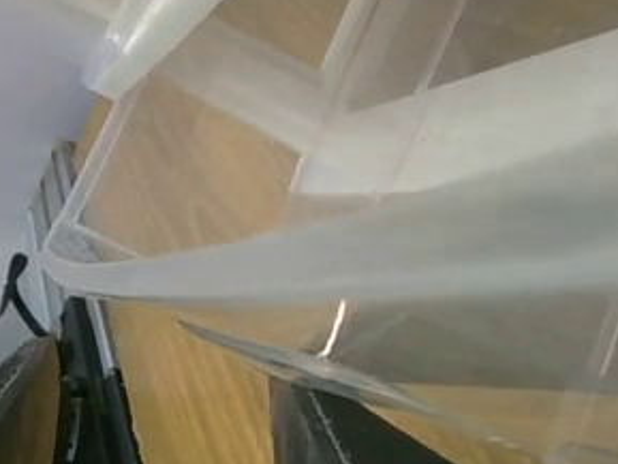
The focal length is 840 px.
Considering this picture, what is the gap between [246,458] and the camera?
0.32m

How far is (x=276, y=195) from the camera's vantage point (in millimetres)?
345

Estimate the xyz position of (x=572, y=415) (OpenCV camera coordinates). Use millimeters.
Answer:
(60, 43, 202)

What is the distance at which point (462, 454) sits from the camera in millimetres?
229

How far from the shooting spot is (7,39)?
61.6 cm

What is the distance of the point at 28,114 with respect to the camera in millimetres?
653

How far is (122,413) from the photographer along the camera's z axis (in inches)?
17.38

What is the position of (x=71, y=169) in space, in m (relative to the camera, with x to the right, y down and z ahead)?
(-0.187, -0.049, 0.643)

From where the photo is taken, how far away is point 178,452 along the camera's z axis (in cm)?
37.1

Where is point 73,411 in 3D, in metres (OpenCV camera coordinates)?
(-0.131, 0.100, 0.452)

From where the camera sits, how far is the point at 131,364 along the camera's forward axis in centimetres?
44.3

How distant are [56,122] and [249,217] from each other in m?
0.36

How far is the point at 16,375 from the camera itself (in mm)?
120
